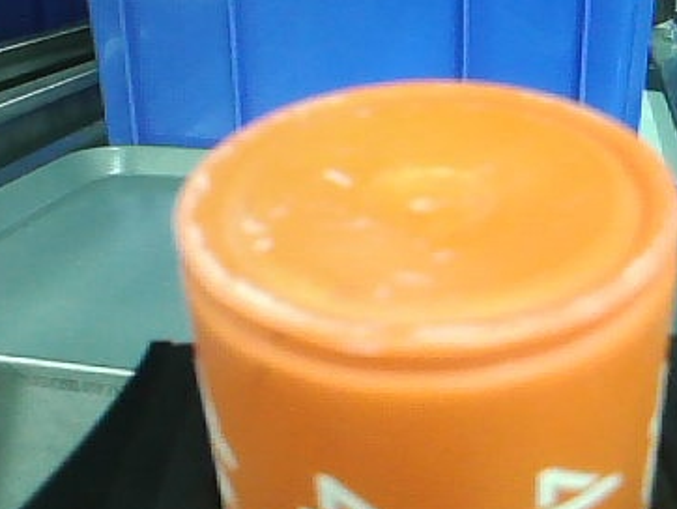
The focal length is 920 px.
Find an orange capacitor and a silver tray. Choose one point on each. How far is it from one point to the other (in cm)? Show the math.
Orange capacitor: at (429, 349), depth ≈ 6.8 cm
Silver tray: at (15, 272), depth ≈ 44.5 cm
Offset across the image ≈ 20.0 cm
Depth offset = 44.5 − 6.8 = 37.7 cm
Distance = √(offset across the image² + depth offset²) = √(20.0² + 37.7²) = 42.7 cm
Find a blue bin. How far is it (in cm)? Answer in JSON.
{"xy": [371, 10], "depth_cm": 53.7}
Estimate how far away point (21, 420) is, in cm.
31.1
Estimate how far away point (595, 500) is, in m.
0.078
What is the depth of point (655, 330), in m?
0.076
